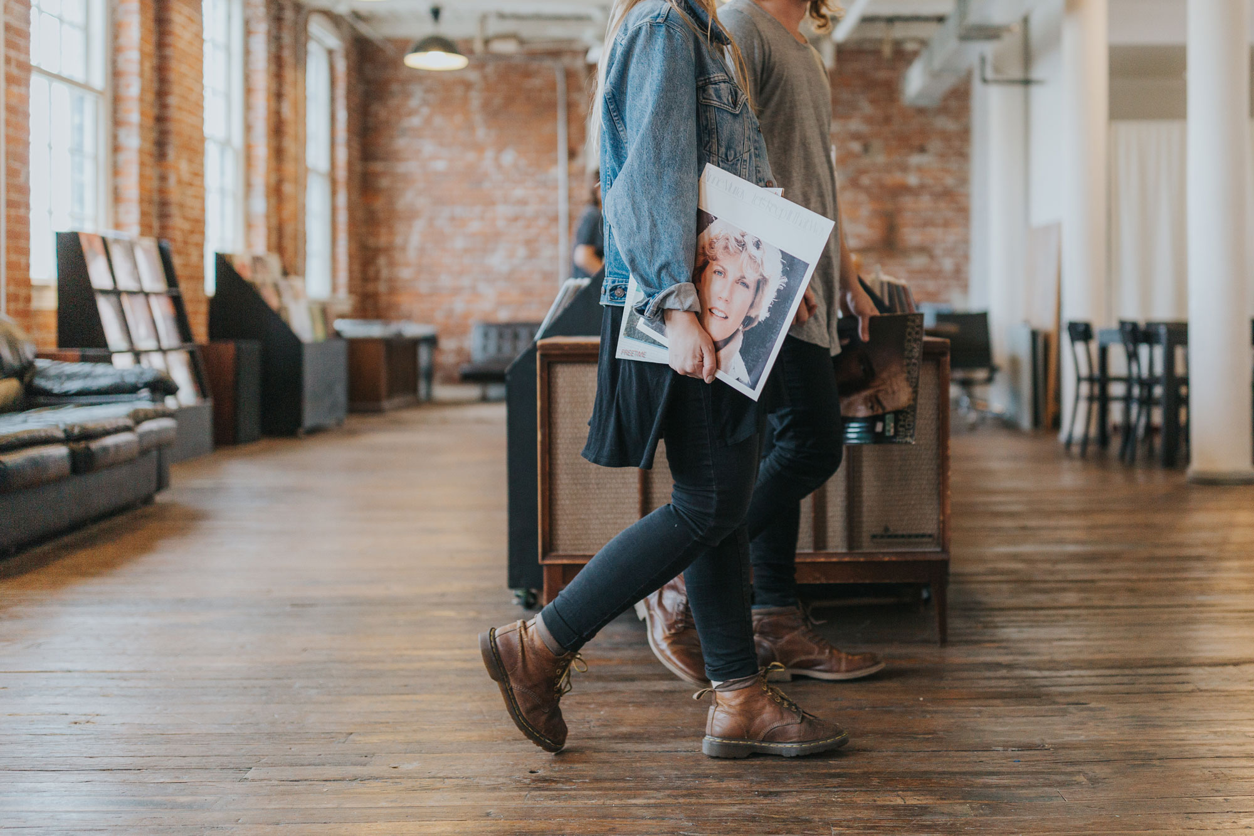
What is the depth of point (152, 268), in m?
6.46
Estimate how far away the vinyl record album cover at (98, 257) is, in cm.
582.8
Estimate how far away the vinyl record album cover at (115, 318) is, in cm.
586.7
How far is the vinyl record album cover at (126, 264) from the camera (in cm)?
613.3
